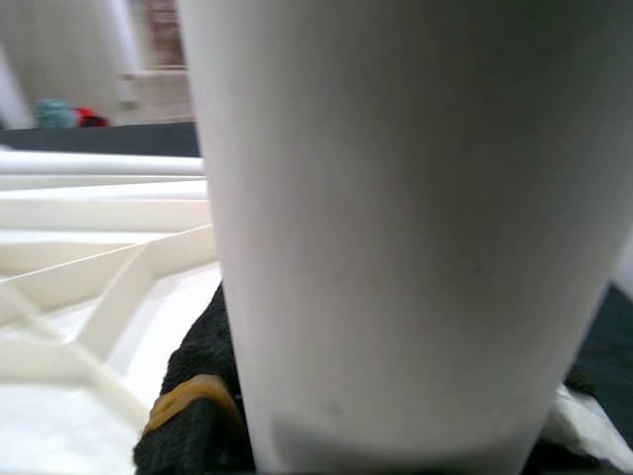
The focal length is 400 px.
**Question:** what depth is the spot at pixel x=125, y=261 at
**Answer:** 27 centimeters

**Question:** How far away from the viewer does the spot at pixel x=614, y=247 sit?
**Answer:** 5 centimeters

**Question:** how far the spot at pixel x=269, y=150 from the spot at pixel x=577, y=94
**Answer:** 3 centimeters

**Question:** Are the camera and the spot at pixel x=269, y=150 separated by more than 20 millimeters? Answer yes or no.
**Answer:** yes

